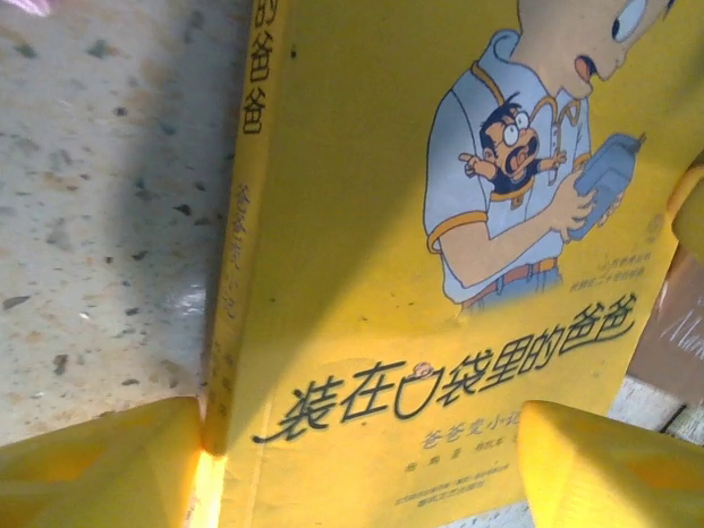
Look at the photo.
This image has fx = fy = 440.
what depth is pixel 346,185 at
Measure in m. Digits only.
0.075
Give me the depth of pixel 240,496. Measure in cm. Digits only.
9.4
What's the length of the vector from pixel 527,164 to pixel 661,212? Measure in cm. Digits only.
6.4
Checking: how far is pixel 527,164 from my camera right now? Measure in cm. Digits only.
9.3
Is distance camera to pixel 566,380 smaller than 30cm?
yes
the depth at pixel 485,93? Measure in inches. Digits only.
3.2
